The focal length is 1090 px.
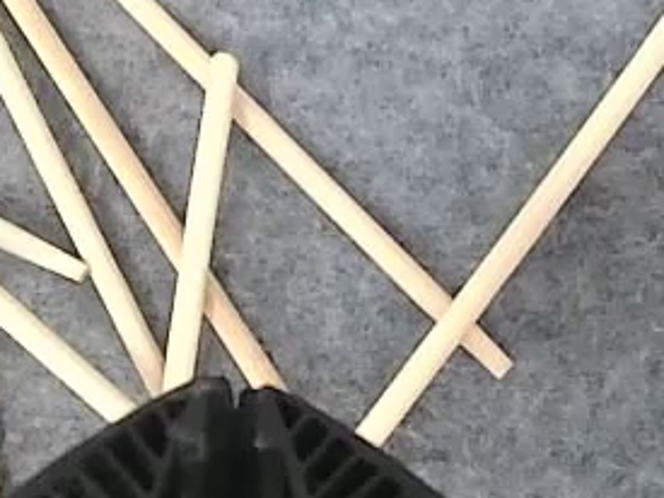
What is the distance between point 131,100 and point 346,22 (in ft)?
0.15

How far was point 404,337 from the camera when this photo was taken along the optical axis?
21.3 centimetres

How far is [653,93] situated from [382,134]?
5.3 cm

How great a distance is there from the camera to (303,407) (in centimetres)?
12.7

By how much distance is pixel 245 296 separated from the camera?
216 mm

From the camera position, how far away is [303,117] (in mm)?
220

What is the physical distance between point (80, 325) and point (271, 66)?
0.07m

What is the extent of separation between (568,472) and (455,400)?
2.5cm

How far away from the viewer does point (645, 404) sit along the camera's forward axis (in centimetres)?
20.7

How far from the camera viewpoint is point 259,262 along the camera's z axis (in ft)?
0.71

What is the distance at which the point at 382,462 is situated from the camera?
116 mm

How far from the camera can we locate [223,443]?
123 millimetres

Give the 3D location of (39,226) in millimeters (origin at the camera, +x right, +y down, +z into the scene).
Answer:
(-60, -5, 222)

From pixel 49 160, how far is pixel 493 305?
0.307ft

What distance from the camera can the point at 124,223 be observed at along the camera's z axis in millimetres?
220

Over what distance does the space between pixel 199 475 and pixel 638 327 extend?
0.12 meters

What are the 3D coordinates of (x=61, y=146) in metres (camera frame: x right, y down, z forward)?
(-0.056, -0.021, 0.223)

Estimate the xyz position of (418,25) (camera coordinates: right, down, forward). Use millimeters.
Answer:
(18, -45, 220)
